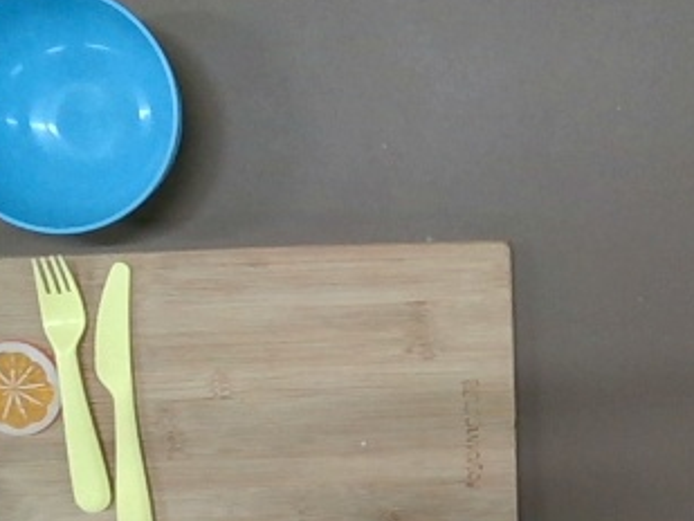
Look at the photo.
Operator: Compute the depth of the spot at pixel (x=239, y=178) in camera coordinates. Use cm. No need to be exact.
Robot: ~55 centimeters
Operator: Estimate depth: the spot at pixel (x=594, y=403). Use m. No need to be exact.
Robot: ~0.53 meters
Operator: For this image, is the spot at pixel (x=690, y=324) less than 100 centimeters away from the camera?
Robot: yes
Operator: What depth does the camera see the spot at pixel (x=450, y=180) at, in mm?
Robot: ~535 millimeters
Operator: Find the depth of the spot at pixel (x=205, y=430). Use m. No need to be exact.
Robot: ~0.55 meters
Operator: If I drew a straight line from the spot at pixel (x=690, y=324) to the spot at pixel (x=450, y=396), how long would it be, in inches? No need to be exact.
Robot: ~6 inches
